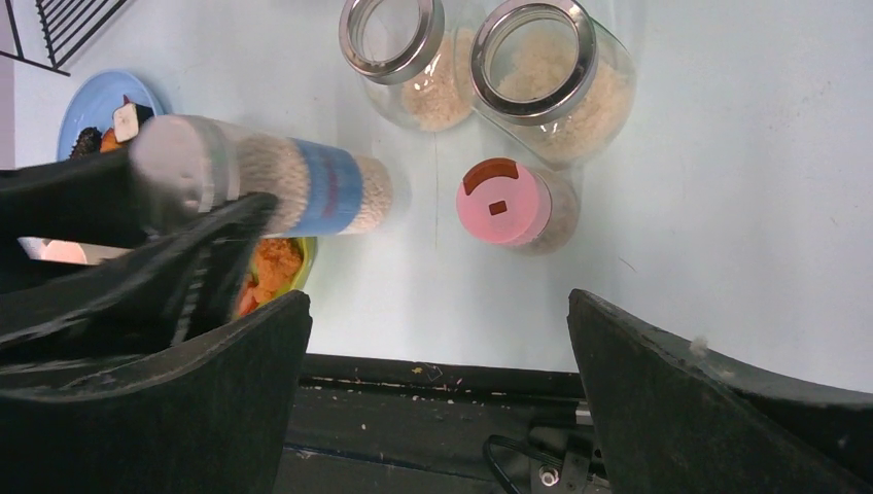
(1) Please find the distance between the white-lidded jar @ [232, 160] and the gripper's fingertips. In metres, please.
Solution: about 0.113 m
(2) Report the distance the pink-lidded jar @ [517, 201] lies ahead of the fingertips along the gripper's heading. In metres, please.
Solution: about 0.087 m
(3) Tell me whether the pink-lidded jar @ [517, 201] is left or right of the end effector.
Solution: right
